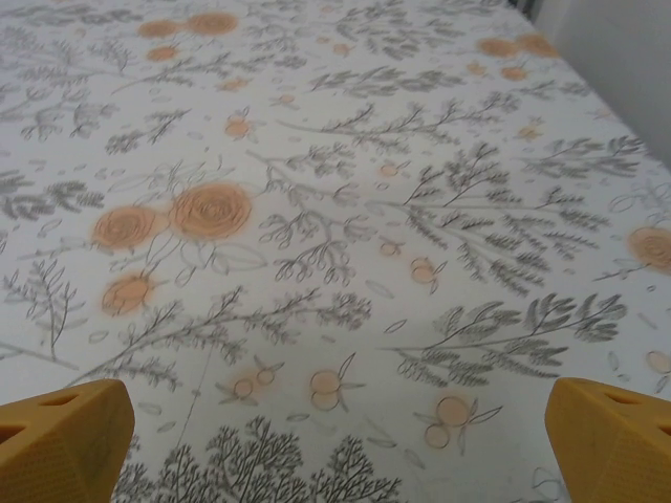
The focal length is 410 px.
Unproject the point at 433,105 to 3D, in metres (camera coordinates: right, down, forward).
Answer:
(0.063, -0.095, 0.268)

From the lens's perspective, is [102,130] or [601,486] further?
[102,130]

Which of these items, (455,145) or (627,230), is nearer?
(627,230)

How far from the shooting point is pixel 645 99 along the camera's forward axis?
0.37 meters

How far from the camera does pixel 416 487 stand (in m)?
0.14

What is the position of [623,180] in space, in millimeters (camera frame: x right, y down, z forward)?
(162, -40, 232)

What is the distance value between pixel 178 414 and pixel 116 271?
0.07m

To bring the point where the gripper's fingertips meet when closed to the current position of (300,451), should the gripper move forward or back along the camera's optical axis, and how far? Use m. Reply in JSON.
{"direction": "forward", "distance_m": 0.047}

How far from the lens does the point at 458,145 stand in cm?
24.4

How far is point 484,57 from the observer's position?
1.012ft

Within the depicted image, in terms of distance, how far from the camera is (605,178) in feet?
0.76

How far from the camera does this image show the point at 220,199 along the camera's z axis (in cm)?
21.0

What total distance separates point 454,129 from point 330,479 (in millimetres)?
205

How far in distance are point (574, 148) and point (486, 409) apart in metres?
0.18

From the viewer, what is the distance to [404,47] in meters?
0.31

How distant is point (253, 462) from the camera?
0.452 feet

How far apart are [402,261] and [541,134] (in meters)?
0.14

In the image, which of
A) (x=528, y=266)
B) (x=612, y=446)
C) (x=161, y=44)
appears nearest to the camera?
(x=612, y=446)

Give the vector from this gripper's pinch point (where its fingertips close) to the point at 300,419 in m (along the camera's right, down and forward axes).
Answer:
(-0.014, 0.026, 0.054)

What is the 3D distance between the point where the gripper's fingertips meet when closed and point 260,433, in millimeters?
64

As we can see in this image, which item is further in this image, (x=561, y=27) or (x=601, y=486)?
(x=561, y=27)

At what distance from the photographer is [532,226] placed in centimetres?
20.7

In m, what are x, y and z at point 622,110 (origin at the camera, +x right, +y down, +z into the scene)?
(0.266, -0.131, 0.381)

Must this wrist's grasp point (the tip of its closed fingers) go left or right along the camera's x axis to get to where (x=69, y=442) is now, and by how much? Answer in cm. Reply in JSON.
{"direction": "left", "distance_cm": 4.9}

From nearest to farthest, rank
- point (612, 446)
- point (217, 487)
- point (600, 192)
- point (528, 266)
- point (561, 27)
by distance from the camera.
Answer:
point (612, 446), point (217, 487), point (528, 266), point (600, 192), point (561, 27)

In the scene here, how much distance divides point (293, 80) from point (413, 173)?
11.5 cm

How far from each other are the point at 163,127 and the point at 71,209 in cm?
7.2
